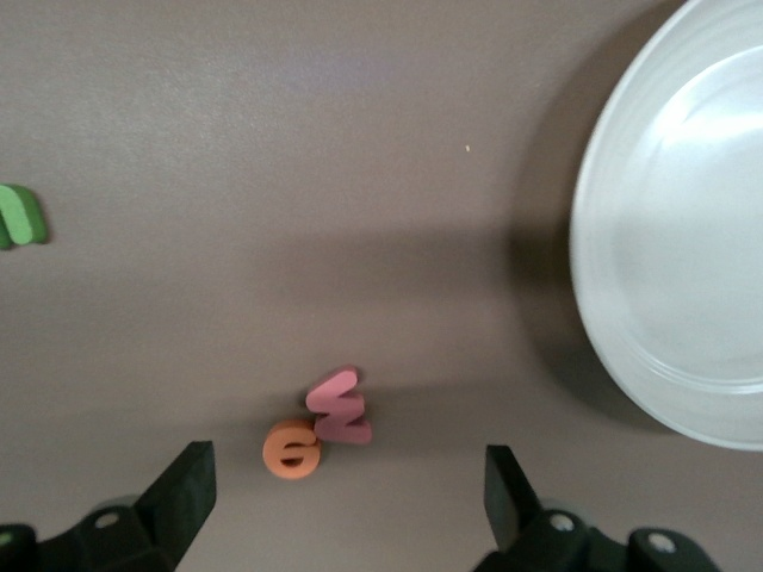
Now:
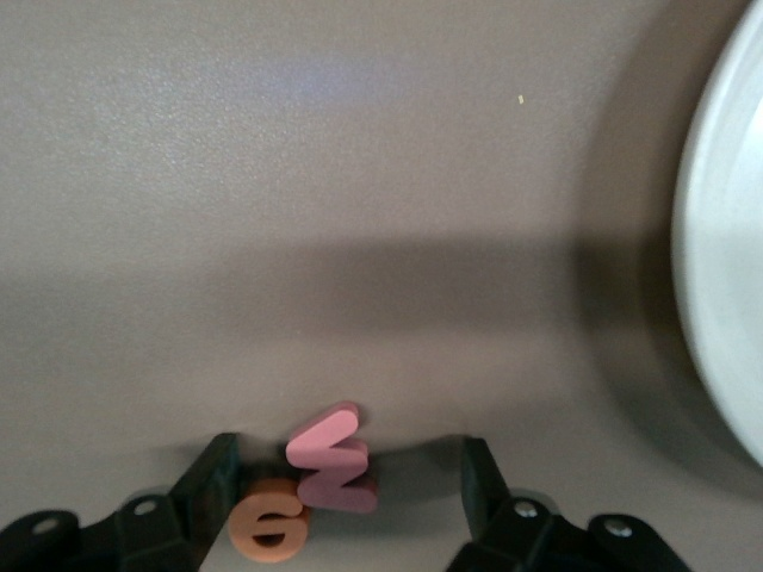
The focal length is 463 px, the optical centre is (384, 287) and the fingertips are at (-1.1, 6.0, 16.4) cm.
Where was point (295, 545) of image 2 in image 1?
[311, 465]
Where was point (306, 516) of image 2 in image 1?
[319, 444]
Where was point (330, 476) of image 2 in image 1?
[337, 418]
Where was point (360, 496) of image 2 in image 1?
[359, 431]
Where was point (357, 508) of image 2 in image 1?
[357, 440]
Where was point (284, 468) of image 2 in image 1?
[303, 413]
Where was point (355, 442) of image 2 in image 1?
[355, 394]
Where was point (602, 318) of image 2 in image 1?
[526, 289]
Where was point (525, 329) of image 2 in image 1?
[472, 302]
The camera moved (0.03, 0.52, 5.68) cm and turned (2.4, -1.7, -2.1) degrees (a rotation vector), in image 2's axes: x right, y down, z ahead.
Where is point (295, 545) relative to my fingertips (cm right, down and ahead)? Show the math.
Match in image 1: (311, 465)
Lens distortion: small
Corrected for the turn = (311, 465) rotated by (-2.4, 1.7, 2.1) degrees = (317, 484)
Parallax in y = 484 - 545 = -61 px
Pixels from centre = 484 - 287 = 197 px
Depth = (focal length × move down - pixels from centre × move ahead) / parallax = (463 × 0.52 - 197 × 5.68) / (-61) = (240.76 - 1118.96) / (-61) = -878.2 / (-61) = 14.4 cm
Right of the camera = (x - centre x) × depth / focal length = (295 - 384) × 14.4 / 463 = -2.8 cm
Down from the camera = (y - centre y) × depth / focal length = (545 - 287) × 14.4 / 463 = 8.0 cm
From the fingertips = (right, down, depth) - fingertips = (-2.8, 8.0, 14.4) - (-1.1, 6.0, 16.4) = (-1.7, 2.0, -2.0) cm
Is that point where the fingertips would close? no
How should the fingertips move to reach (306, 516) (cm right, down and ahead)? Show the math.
Match in image 1: (319, 444)
Lens distortion: small
Corrected for the turn = (319, 444) rotated by (-2.4, 1.7, 2.1) degrees = (326, 463)
Parallax in y = 463 - 516 = -53 px
Pixels from centre = 463 - 287 = 176 px
Depth = (focal length × move down - pixels from centre × move ahead) / parallax = (463 × 0.52 - 176 × 5.68) / (-53) = (240.76 - 999.68) / (-53) = -758.92 / (-53) = 14.3 cm
Right of the camera = (x - centre x) × depth / focal length = (306 - 384) × 14.3 / 463 = -2.4 cm
Down from the camera = (y - centre y) × depth / focal length = (516 - 287) × 14.3 / 463 = 7.1 cm
From the fingertips = (right, down, depth) - fingertips = (-2.4, 7.1, 14.3) - (-1.1, 6.0, 16.4) = (-1.3, 1.1, -2.1) cm
Is that point where the fingertips would close? yes
